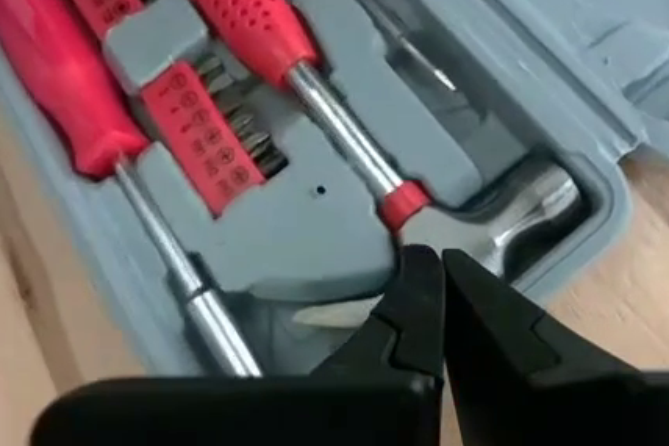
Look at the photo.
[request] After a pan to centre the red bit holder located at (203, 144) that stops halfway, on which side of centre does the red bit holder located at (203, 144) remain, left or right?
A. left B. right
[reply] A.
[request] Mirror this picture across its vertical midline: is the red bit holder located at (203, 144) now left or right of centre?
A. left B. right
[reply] B.
